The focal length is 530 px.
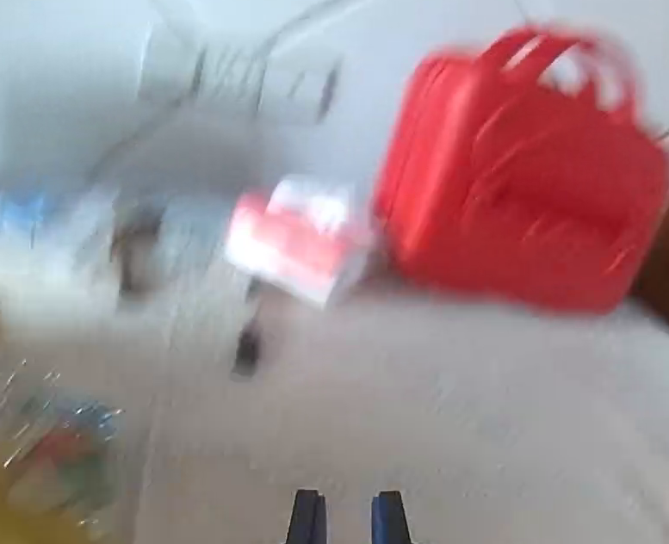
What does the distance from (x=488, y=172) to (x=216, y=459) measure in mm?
323

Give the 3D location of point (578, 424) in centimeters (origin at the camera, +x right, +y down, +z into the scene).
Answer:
(20.2, 12.0, 39.3)

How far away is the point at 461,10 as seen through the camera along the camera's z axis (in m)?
0.659

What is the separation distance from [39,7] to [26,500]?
0.653m

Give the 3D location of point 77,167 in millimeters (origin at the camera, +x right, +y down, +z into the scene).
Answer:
(-366, -163, 696)

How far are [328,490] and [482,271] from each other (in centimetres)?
28.4

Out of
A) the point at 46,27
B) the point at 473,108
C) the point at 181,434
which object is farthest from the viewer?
the point at 46,27

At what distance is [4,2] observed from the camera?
1.860ft

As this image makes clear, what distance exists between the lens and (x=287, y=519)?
259 mm

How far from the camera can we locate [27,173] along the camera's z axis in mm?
686

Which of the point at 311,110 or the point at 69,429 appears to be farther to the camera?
the point at 311,110

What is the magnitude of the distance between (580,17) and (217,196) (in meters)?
0.597

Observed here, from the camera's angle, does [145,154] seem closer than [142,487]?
No

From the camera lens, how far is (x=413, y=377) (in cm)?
40.1

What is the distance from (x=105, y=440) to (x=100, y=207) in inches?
13.08

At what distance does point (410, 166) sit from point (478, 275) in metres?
0.124

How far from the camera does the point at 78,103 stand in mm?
655

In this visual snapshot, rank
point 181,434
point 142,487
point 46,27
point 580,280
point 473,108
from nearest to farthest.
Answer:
point 142,487, point 181,434, point 473,108, point 580,280, point 46,27

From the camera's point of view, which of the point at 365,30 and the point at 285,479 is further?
the point at 365,30

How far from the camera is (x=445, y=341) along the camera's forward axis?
46.0cm

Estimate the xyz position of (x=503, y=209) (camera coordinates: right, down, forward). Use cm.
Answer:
(15.1, -6.0, 46.5)

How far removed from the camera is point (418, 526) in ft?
0.889

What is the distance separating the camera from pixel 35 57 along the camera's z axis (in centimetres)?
61.4
